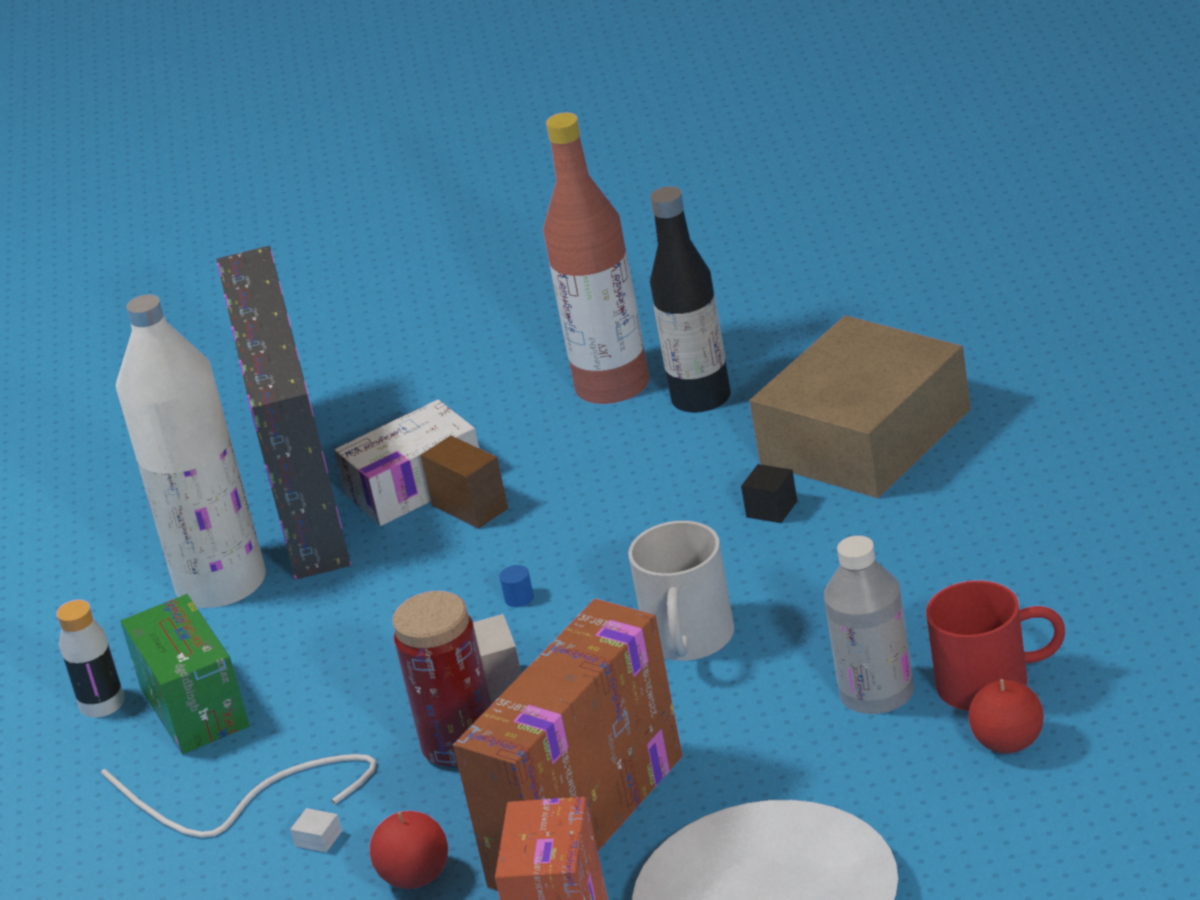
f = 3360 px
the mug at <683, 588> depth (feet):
9.6
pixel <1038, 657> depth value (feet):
9.4
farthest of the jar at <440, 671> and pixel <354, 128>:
pixel <354, 128>
